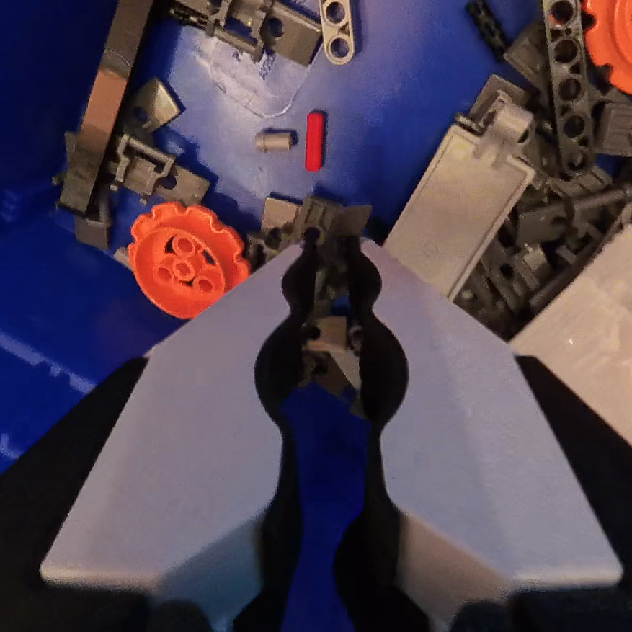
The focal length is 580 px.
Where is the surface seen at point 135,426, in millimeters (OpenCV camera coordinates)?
(-25, 16, 83)

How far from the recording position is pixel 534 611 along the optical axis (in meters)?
0.060

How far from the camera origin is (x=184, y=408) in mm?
86

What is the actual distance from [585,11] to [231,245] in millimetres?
109

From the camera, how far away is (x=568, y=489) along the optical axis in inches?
2.83

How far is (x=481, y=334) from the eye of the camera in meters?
0.099

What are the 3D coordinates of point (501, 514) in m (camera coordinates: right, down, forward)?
(0.023, 0.024, 0.069)

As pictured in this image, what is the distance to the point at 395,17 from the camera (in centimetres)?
14.4

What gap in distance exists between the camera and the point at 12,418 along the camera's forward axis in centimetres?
14.6

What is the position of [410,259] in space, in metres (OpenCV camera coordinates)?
(0.027, -0.016, 0.161)

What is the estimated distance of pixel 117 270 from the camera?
195 mm

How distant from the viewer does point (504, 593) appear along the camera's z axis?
6.2 cm

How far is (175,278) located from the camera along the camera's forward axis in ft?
0.610
